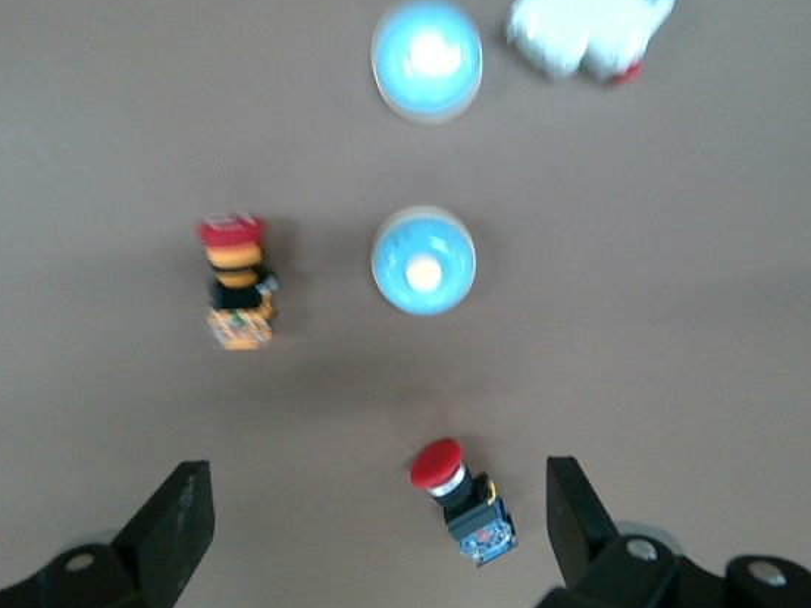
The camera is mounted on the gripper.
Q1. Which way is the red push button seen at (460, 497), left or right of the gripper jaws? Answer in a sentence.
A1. In the photo, the red push button seen at (460, 497) is found to the right of the gripper.

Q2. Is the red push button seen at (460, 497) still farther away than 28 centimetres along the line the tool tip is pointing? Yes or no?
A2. No

